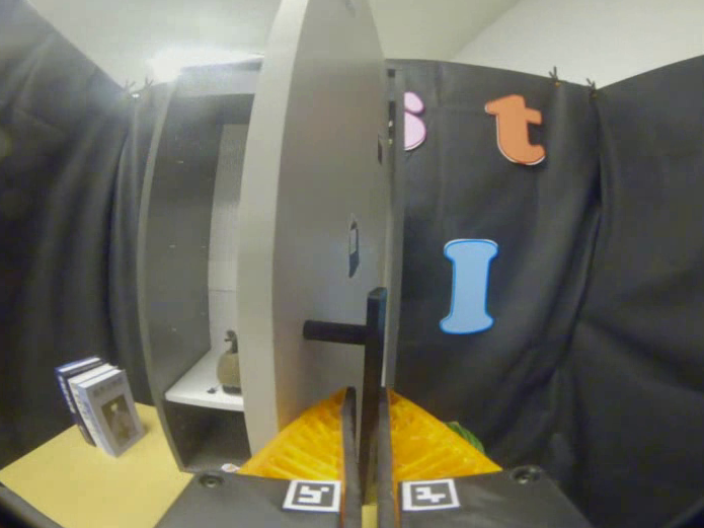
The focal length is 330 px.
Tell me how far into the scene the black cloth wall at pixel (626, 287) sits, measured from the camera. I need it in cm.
Maybe 63.5 centimeters.
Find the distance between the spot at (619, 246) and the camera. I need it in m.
Estimated at 0.669 meters.
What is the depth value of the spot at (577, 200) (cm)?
Depth: 72.9 centimeters.
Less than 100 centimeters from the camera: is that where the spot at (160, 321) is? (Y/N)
Y.
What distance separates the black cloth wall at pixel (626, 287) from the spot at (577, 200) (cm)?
roughly 30.0 centimeters
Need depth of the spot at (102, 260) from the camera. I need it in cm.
Roughly 84.9 centimeters.
